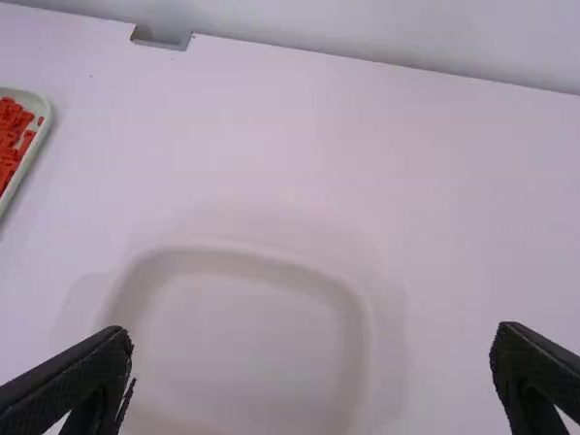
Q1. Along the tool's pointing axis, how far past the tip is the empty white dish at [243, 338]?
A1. Estimated 0.148 m.

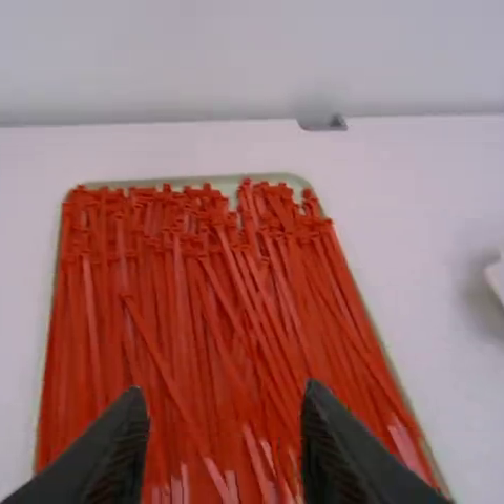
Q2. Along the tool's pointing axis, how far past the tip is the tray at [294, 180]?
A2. Estimated 0.377 m.

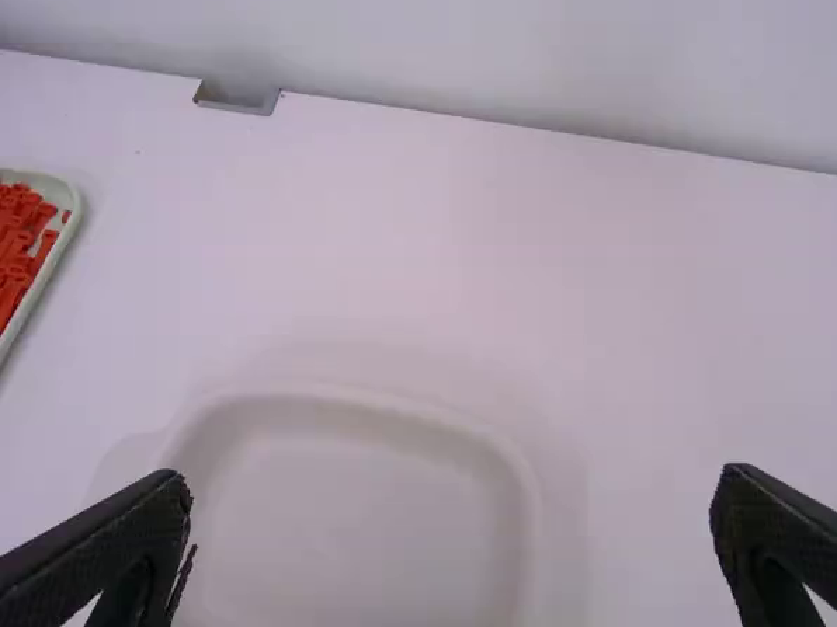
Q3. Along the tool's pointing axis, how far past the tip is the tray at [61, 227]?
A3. Estimated 0.277 m.

